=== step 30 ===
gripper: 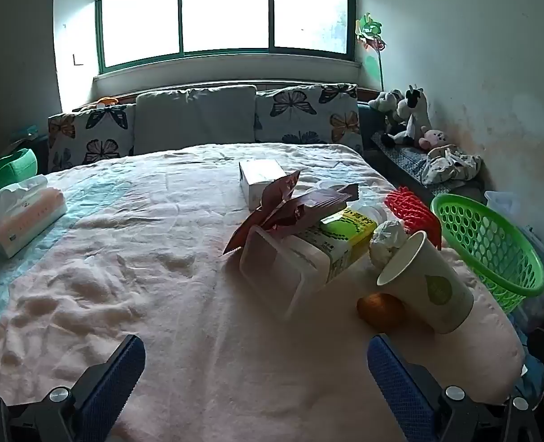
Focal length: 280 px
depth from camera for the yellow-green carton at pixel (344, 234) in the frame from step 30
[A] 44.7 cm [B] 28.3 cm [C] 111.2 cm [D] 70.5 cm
B
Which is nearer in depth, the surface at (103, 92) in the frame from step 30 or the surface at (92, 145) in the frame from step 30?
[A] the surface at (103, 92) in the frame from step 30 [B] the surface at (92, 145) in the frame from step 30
B
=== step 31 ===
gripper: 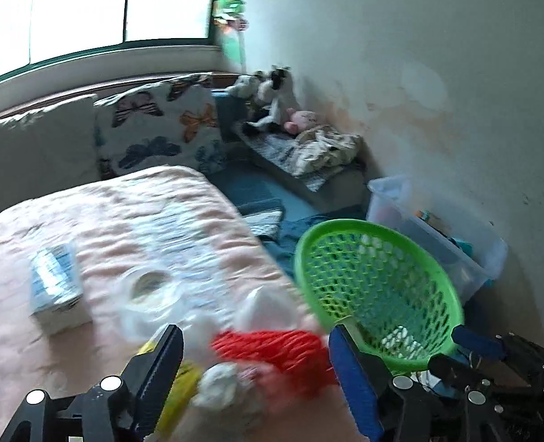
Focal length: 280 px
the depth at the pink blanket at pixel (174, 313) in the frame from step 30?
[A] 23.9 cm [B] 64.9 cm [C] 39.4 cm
A
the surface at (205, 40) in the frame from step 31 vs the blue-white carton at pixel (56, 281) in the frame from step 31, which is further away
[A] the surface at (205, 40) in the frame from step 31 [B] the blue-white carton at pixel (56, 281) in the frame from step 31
A
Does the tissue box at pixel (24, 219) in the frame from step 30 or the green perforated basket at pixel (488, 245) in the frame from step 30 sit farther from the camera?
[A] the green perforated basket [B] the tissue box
A
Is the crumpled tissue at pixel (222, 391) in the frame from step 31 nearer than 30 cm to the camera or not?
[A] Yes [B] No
A
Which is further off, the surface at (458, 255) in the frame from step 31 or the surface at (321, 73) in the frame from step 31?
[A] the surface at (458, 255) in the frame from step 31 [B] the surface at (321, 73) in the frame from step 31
B
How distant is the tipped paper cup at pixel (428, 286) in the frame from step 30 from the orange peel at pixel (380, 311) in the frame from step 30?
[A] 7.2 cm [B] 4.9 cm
B
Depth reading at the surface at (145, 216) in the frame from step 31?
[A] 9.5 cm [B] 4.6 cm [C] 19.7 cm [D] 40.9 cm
D
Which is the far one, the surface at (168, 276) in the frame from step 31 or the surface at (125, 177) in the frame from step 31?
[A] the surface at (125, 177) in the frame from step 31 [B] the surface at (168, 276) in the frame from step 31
A
